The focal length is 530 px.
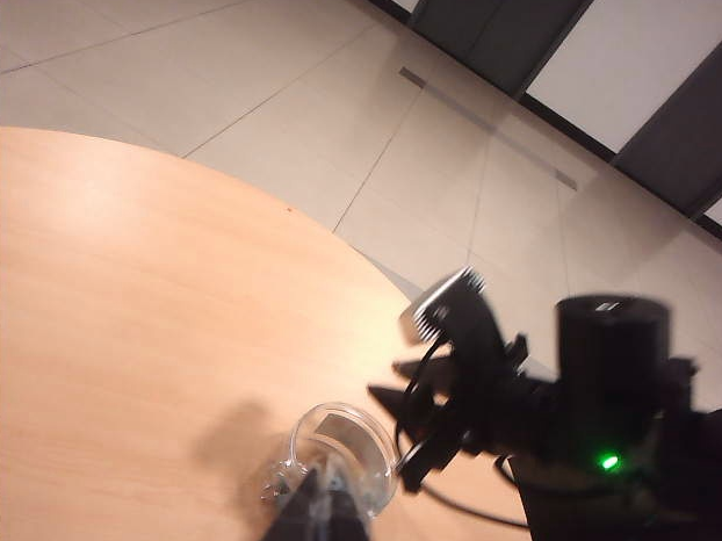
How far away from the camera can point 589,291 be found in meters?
2.589

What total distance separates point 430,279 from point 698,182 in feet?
9.572

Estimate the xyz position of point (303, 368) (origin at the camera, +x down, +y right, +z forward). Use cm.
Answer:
(10.2, -6.0, 54.8)

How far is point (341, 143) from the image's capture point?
97.68 inches

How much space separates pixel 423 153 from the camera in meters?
2.821

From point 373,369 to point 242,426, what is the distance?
0.566 feet

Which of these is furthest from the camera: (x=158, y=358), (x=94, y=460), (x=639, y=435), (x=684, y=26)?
(x=684, y=26)

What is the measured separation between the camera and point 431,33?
4.315 m

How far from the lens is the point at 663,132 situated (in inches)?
148.88

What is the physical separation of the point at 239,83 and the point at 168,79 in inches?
13.56

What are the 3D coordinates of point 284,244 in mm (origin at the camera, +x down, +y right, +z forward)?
(-33, -96, 670)

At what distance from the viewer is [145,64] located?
7.106ft

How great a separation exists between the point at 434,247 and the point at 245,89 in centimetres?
111.6

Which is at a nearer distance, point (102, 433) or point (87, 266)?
point (102, 433)

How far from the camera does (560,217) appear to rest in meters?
3.051

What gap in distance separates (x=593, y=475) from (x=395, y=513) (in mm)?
233

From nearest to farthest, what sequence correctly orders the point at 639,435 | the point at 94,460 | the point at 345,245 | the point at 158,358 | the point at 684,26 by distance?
the point at 639,435
the point at 94,460
the point at 158,358
the point at 345,245
the point at 684,26

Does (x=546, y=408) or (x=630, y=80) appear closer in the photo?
(x=546, y=408)

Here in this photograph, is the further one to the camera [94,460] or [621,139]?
[621,139]

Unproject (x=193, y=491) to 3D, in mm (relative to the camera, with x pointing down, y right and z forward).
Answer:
(173, -131, 415)

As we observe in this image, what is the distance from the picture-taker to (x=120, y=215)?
57.3 centimetres

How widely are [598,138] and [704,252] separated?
1137 mm

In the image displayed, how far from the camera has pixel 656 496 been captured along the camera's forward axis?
0.936 ft
